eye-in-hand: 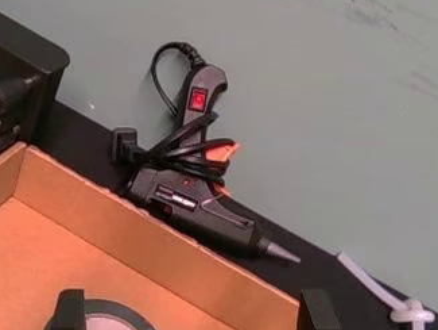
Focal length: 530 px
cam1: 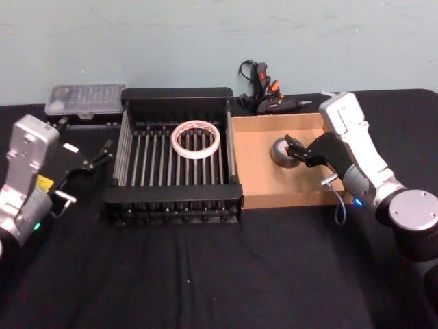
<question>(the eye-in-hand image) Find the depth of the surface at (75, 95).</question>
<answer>41.0 centimeters</answer>
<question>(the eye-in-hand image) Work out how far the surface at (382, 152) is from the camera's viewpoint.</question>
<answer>35.7 centimeters</answer>
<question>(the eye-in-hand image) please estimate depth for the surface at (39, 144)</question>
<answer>36.8 centimeters</answer>
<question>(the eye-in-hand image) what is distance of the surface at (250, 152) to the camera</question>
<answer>38.6 centimeters</answer>
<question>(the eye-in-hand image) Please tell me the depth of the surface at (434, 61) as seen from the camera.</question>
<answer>32.3 centimeters</answer>
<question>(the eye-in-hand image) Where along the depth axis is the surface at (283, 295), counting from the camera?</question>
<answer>29.8 centimeters</answer>
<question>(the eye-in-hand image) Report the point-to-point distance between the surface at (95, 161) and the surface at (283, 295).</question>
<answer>16.6 centimeters</answer>
